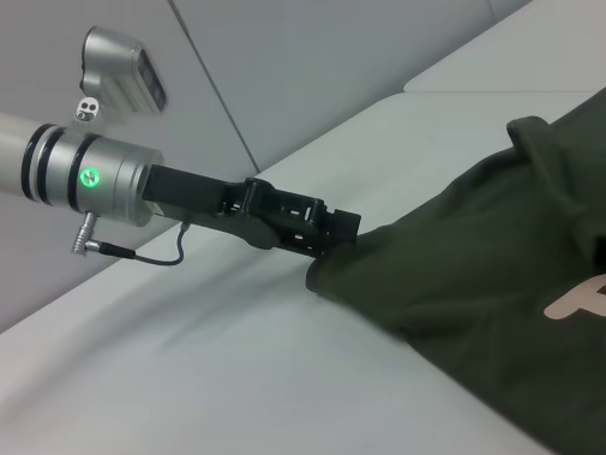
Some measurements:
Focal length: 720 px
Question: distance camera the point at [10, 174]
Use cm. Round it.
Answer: Looks like 51 centimetres.

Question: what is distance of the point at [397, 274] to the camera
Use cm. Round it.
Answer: It's roughly 48 centimetres from the lens.

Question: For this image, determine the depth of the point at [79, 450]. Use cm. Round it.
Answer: Its depth is about 50 centimetres.

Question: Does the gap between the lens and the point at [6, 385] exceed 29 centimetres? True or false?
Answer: true

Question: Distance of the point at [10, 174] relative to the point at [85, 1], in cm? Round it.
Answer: 32 centimetres

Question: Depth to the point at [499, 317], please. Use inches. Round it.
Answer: Estimated at 15 inches.

